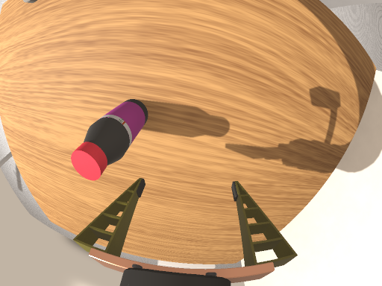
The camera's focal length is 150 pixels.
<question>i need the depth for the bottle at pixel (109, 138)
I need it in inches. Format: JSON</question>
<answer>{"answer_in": 4.5}</answer>
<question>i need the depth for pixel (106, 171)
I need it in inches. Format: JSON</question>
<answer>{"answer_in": 10.2}</answer>
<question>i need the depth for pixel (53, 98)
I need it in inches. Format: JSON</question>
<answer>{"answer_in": 7.2}</answer>
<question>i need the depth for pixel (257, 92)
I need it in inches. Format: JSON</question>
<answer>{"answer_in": 7.3}</answer>
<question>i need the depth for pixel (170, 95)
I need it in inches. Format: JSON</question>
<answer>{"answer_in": 7.5}</answer>
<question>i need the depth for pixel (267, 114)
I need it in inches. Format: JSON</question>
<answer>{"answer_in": 8.0}</answer>
